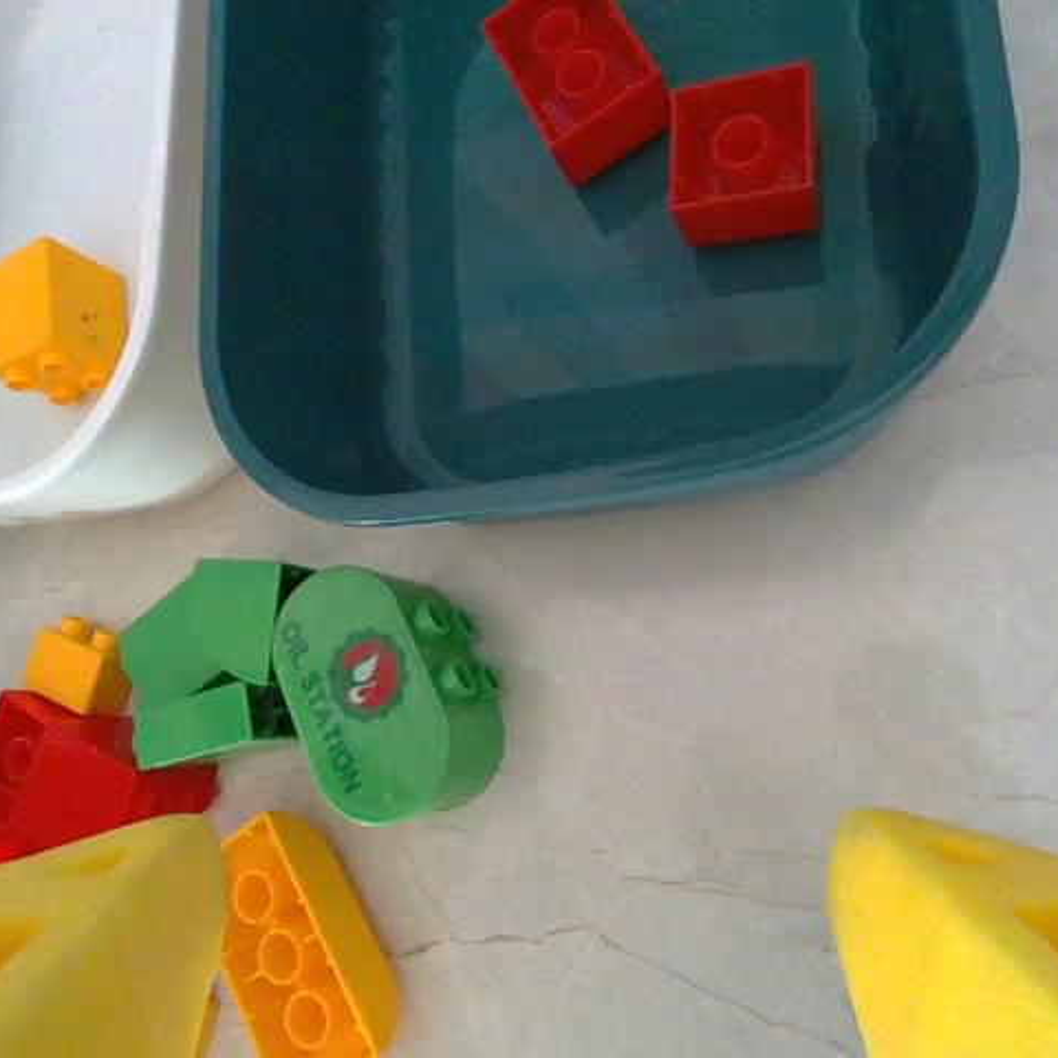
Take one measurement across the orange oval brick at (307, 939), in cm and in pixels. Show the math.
True size: about 3.8 cm
Endpoints: (225, 976), (367, 914)
Apparent size = sqrt((367 - 225)^2 + (976 - 914)^2) = 155 px
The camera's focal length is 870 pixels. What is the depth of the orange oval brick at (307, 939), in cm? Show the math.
Depth = focal length * true size / apparent size = 870 * 3.8 / 155 = 21.3 cm
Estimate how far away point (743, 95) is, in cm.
19.9
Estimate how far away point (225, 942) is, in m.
0.219
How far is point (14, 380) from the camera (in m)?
0.279
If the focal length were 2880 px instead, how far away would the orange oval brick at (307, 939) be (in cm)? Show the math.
Depth = focal length * true size / apparent size = 2880 * 3.8 / 155 = 70.6 cm
